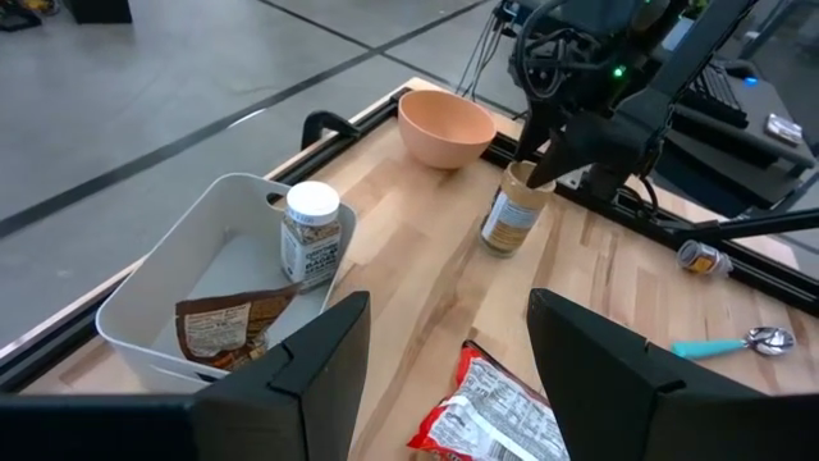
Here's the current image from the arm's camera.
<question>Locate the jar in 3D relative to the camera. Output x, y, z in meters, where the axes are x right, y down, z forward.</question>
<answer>(0.115, -0.015, 0.487)</answer>
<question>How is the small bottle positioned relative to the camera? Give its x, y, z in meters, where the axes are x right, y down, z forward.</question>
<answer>(-0.086, -0.003, 0.360)</answer>
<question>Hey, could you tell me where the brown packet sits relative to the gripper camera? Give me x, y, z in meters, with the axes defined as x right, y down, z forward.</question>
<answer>(-0.130, 0.064, 0.279)</answer>
